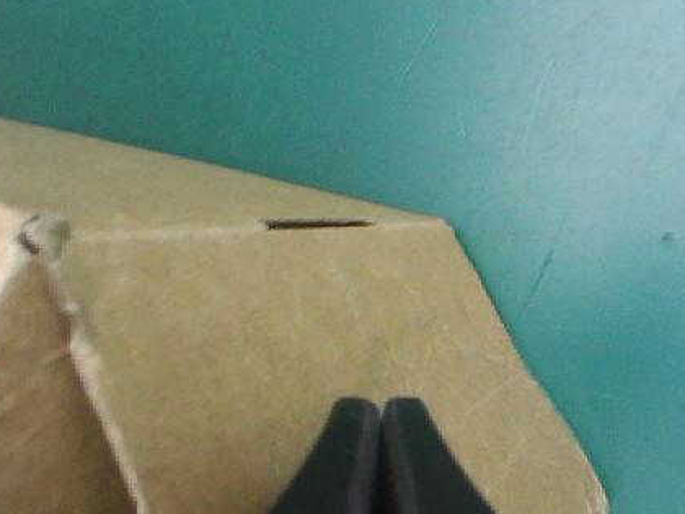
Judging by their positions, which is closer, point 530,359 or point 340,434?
point 340,434

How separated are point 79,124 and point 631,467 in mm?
243

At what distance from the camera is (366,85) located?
285 mm

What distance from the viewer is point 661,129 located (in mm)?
249

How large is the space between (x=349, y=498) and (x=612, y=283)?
187 millimetres

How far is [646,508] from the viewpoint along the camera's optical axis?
0.251m

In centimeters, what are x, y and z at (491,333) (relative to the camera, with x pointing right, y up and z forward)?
(4.6, -2.4, 24.8)

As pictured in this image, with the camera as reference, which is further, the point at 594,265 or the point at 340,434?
the point at 594,265

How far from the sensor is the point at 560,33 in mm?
260

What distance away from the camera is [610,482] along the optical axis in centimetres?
25.6

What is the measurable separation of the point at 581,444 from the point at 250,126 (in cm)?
16.2

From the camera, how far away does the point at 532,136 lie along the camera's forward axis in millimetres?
264

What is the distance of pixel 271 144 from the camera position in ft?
0.980

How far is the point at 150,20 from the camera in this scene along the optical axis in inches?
12.47

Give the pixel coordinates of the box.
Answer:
(256, 332)

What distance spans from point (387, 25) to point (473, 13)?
0.031 m

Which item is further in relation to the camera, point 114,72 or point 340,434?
point 114,72

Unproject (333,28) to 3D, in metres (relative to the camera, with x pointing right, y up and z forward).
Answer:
(-0.003, 0.082, 0.289)
